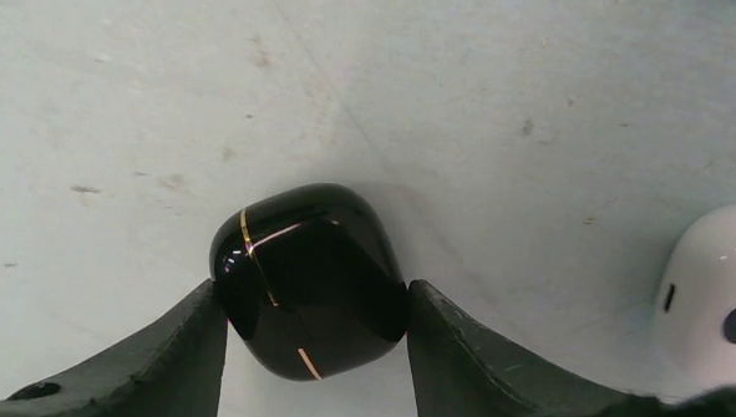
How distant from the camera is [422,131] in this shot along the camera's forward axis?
0.139m

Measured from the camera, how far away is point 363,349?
0.139m

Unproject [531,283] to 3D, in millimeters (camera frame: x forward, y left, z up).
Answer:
(159, -47, -22)

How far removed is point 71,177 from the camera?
13.8cm

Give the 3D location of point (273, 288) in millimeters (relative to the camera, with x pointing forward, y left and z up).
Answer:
(127, 23, -19)

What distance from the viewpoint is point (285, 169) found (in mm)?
141

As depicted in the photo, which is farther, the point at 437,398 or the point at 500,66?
the point at 500,66

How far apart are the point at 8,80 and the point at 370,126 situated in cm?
9.2

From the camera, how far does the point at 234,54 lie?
0.129 metres

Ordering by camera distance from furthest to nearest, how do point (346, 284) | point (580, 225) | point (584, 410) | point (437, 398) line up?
1. point (580, 225)
2. point (346, 284)
3. point (437, 398)
4. point (584, 410)

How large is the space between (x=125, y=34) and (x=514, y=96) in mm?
96

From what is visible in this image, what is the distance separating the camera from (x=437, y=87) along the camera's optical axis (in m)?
0.135

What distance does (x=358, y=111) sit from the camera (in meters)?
0.136

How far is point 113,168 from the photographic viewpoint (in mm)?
138

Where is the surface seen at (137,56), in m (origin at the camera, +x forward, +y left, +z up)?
(0.128, 0.057, 0.037)

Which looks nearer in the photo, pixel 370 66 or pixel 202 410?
pixel 202 410

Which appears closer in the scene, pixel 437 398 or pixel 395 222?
pixel 437 398

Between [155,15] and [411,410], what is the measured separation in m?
0.140

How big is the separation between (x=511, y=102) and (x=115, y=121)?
0.101 metres

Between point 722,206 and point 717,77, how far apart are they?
0.036 meters

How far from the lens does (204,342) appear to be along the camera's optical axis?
0.113 meters

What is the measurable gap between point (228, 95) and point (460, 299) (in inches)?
3.43

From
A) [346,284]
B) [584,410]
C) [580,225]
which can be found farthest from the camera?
[580,225]
